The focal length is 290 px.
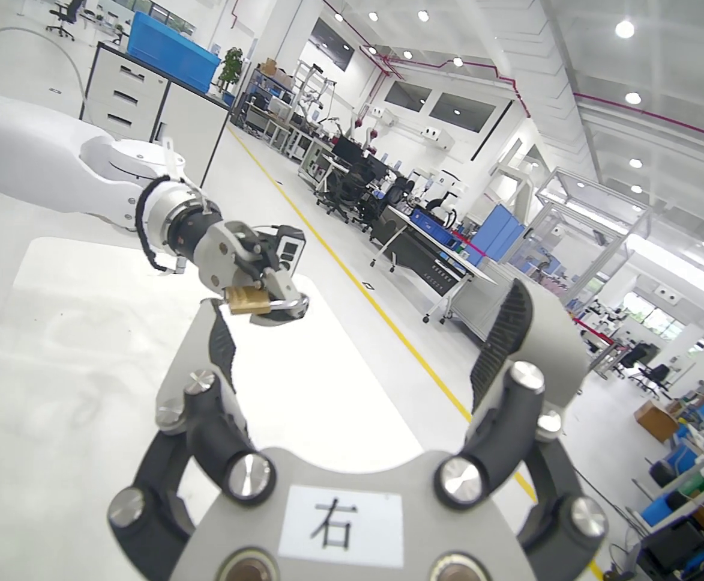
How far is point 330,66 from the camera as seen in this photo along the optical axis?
6517mm

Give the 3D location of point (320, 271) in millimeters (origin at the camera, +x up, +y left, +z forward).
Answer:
(201, 283, 2880)

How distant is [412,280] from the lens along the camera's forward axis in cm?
420.8

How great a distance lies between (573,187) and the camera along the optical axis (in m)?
3.265

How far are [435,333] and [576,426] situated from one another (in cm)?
187.3

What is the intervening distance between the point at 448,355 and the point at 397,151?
6064 millimetres

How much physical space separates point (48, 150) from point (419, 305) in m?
3.502

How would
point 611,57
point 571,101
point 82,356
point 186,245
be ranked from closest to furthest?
point 186,245, point 82,356, point 611,57, point 571,101

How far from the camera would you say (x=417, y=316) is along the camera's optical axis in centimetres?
324.3

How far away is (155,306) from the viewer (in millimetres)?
494

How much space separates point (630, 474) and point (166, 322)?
14.280 ft

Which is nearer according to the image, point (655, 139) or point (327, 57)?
point (655, 139)

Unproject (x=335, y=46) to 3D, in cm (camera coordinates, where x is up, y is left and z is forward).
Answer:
(573.4, 35.2, 636.0)

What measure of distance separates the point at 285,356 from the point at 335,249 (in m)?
3.131

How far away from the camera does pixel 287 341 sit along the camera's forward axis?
0.600 m

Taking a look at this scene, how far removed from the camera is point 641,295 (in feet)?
17.098

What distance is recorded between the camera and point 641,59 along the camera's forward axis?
318.9 cm

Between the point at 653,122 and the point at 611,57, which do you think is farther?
the point at 653,122

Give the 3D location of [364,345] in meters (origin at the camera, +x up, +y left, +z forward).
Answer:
(-0.414, -0.124, 2.230)

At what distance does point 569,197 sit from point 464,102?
447.2 cm

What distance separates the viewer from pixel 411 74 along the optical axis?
686.0 cm

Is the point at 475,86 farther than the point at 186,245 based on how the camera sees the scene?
Yes

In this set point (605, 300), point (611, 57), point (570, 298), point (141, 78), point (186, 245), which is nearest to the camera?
point (186, 245)
